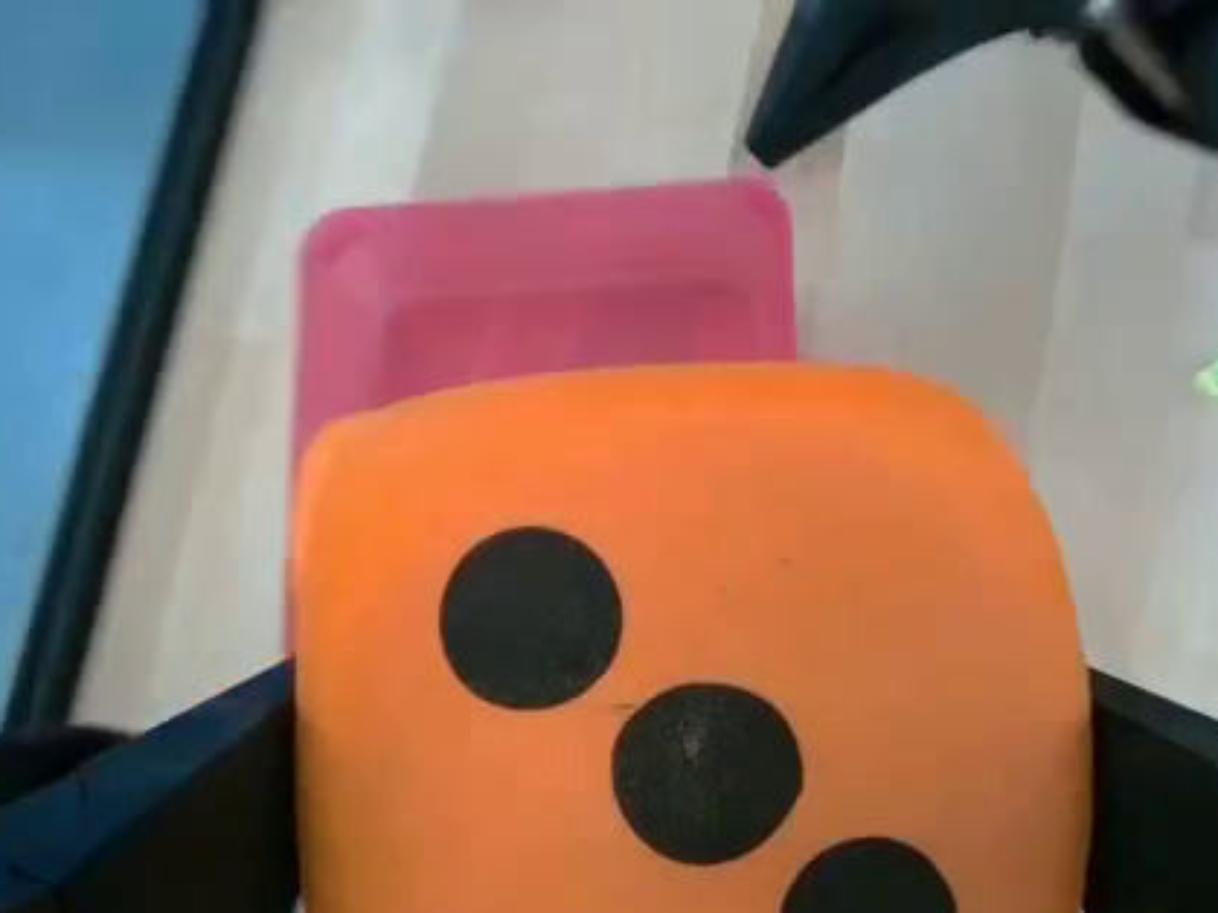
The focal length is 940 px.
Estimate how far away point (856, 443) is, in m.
0.092
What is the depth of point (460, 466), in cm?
8.9
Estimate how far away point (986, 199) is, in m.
0.401
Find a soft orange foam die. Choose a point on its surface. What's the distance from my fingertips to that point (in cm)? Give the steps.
Where the fingertips would meet: pixel (659, 696), depth ≈ 11.0 cm
Soft orange foam die: pixel (687, 783), depth ≈ 8.6 cm
Forward = object depth − fingertip depth = 8.6 − 11.0 = -2.4 cm
Right of the fingertips ≈ 0.0 cm
Down from the fingertips ≈ 0.4 cm
Straight-line distance = √(forward² + right² + down²) = √((-2.4)² + 0.0² + 0.4²) = 2.4 cm
